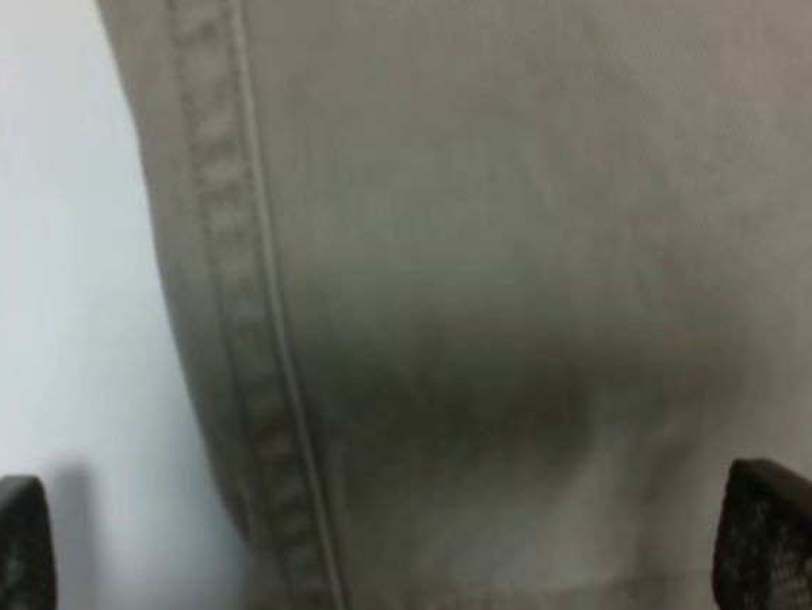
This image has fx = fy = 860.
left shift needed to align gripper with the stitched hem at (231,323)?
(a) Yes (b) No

(a) Yes

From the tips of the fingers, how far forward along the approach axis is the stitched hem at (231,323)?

13 mm.

